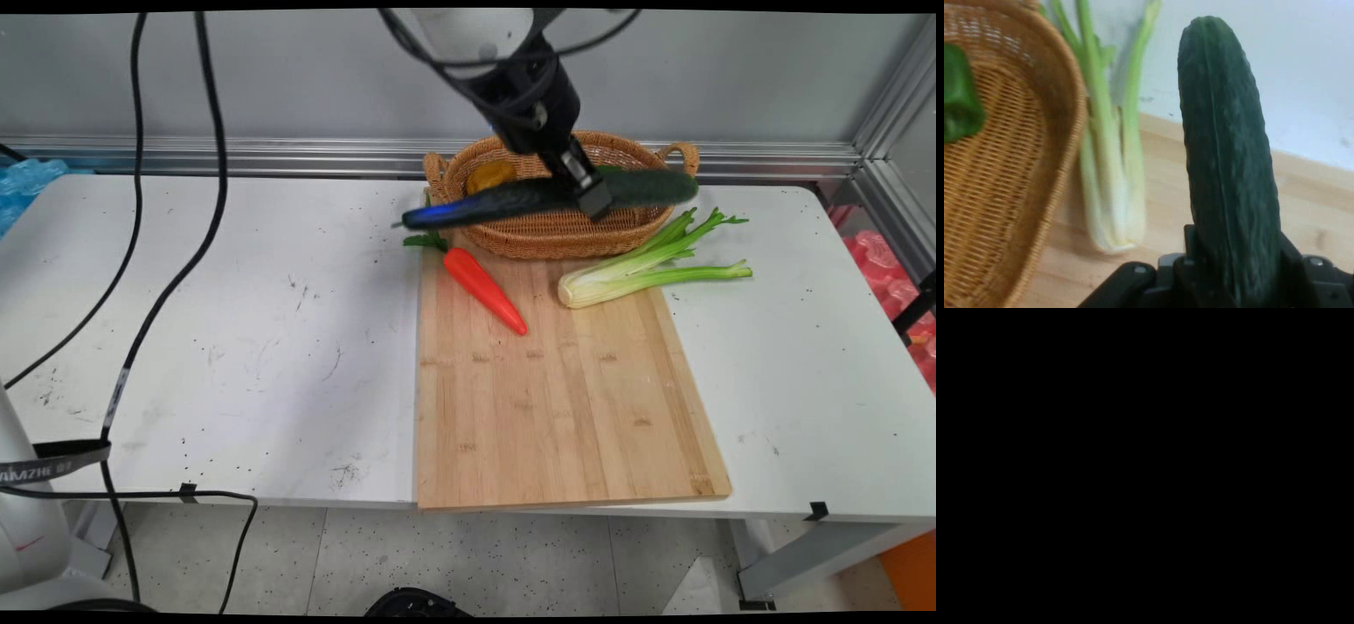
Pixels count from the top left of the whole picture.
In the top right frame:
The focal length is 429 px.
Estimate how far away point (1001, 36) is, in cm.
43.2
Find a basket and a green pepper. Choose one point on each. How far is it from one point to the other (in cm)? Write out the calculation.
Basket: pixel (1011, 214), depth ≈ 40.7 cm
Green pepper: pixel (955, 93), depth ≈ 38.2 cm
Offset across the image ≈ 11.6 cm
Depth offset = 40.7 - 38.2 = 2.5 cm
Total distance = sqrt(offset across the image^2 + depth offset^2) = sqrt(11.6^2 + 2.5^2) = 11.9 cm
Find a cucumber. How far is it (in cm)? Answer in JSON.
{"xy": [1229, 156], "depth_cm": 13.9}
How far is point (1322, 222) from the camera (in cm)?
42.4
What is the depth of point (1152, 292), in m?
0.126
